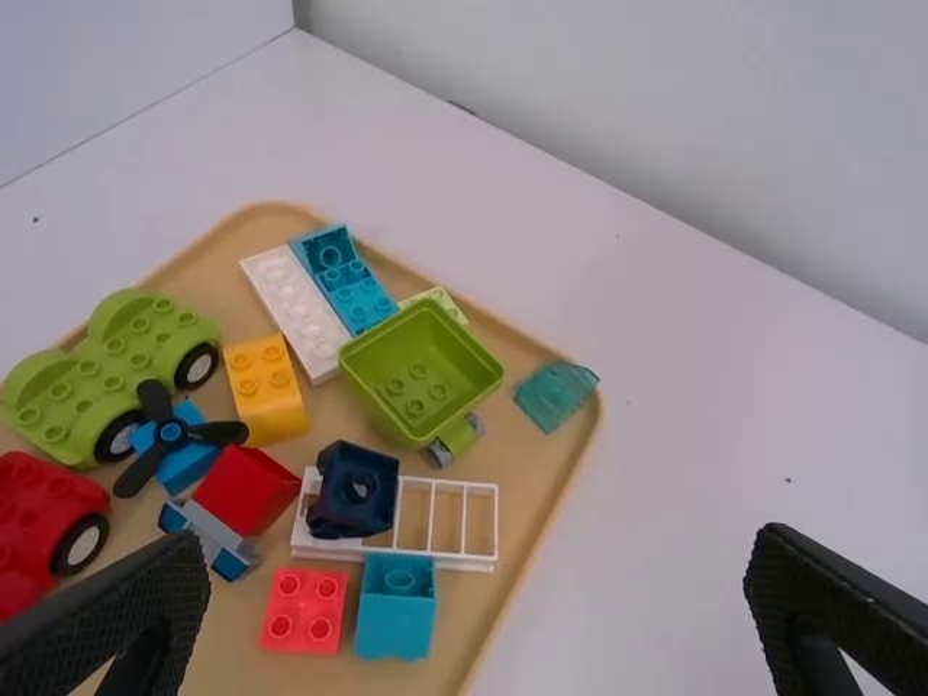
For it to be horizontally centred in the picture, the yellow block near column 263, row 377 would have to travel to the right.
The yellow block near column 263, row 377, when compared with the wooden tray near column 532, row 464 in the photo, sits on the left.
